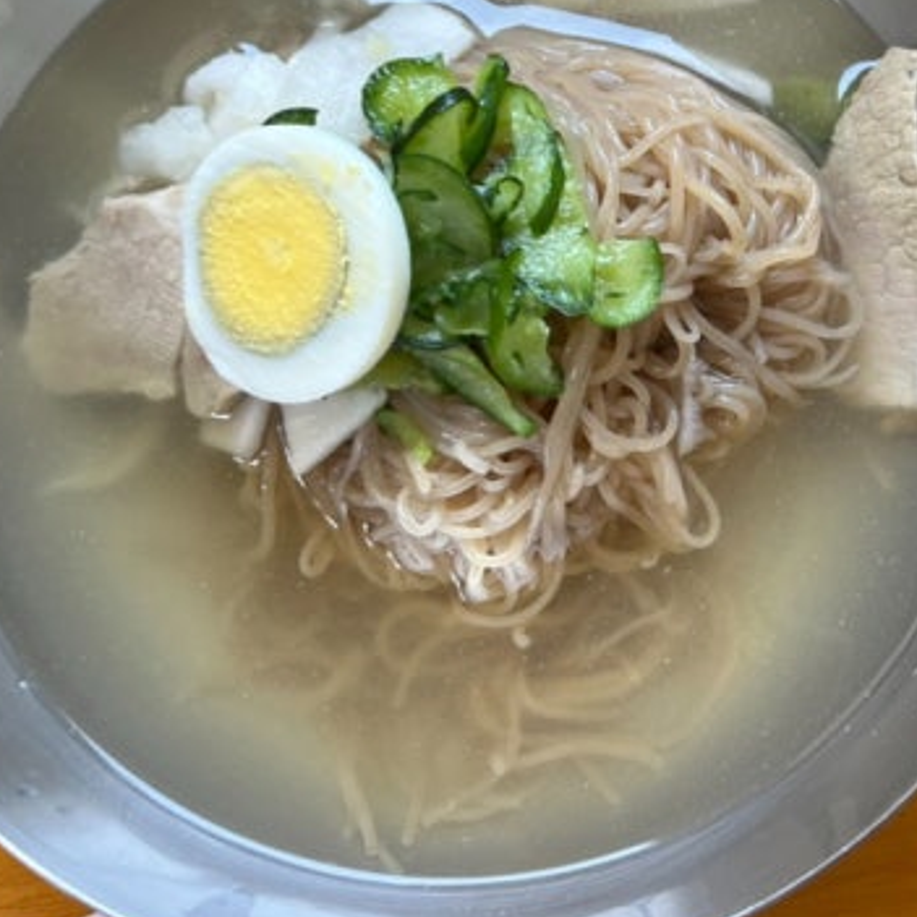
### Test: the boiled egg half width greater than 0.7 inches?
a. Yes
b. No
a. Yes

